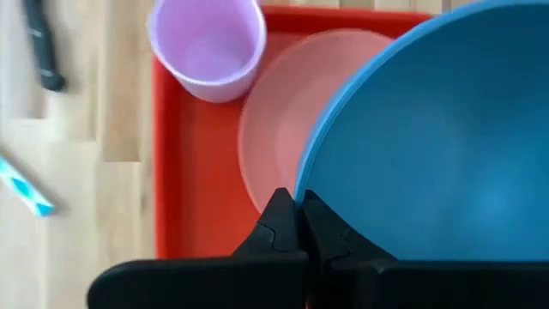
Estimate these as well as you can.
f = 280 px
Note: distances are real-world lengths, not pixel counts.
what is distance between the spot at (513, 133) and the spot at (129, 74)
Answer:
32.1 cm.
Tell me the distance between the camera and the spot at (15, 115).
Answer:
27.2 cm.
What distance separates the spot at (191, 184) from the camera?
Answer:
29.3 cm.
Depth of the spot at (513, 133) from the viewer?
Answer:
13.6 cm.
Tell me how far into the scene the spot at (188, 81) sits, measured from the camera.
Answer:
20.2 cm.
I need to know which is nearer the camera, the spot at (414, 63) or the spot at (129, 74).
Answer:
The spot at (414, 63).
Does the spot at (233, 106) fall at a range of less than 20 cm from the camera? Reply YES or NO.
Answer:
NO.
